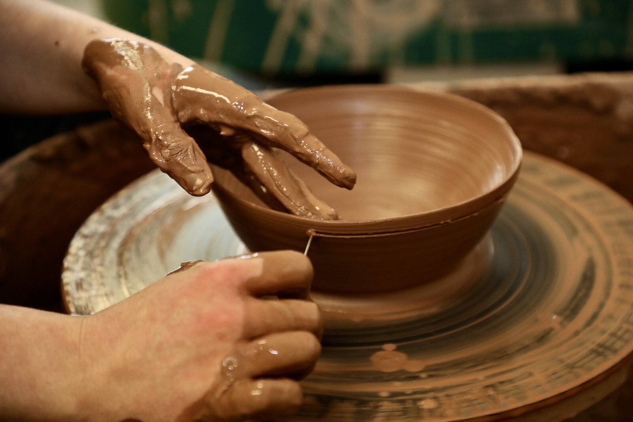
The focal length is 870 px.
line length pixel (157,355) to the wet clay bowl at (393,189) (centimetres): 22.9
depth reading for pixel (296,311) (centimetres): 34.7
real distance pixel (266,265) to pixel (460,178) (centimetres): 19.3
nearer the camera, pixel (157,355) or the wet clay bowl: pixel (157,355)
